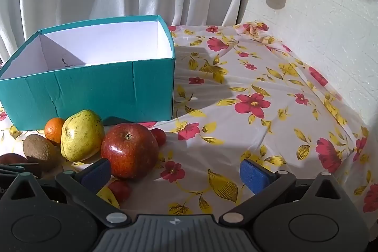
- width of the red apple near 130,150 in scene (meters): 0.069
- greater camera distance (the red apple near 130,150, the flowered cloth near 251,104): flowered cloth
